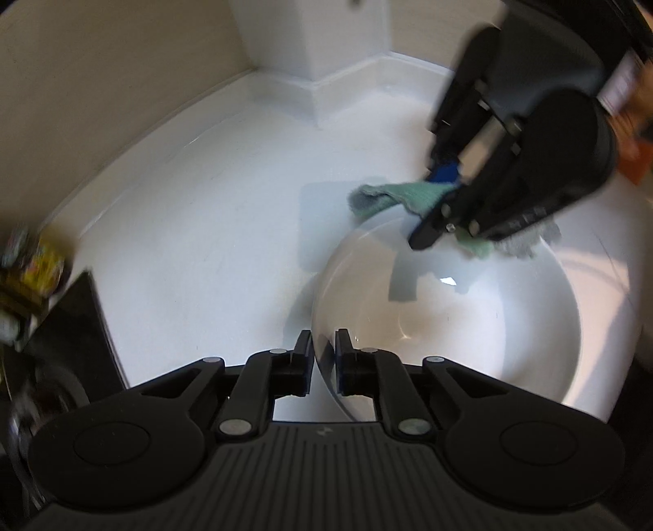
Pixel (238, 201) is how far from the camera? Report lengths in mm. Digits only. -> 293
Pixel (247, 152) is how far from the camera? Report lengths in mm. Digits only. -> 335
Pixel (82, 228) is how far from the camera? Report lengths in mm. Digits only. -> 323
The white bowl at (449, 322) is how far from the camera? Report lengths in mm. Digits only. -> 205
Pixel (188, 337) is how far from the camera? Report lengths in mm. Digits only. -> 225
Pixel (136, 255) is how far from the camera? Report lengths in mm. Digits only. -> 279
